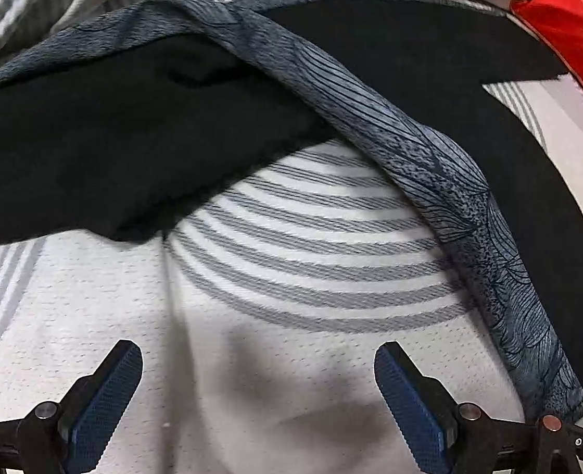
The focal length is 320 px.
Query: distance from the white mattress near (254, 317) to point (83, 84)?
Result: Close to 21.8 centimeters.
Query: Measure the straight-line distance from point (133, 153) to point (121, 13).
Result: Roughly 13.3 centimeters.
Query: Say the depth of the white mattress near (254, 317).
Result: Approximately 16.8 centimeters.
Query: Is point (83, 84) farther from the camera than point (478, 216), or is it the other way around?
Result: Point (83, 84), it's more distant.
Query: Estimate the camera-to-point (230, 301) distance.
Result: About 16.9 centimeters.
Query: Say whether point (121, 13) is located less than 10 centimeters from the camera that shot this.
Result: No.
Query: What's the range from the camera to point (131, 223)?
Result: The camera is 16.8 centimeters from point (131, 223).
